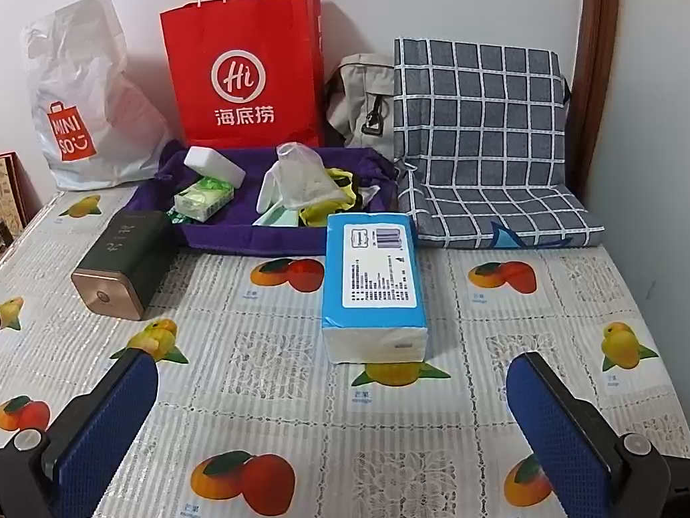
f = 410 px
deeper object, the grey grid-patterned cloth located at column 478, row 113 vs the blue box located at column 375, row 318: the grey grid-patterned cloth
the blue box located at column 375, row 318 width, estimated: 8.7 centimetres
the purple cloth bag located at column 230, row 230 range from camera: 47.7 centimetres
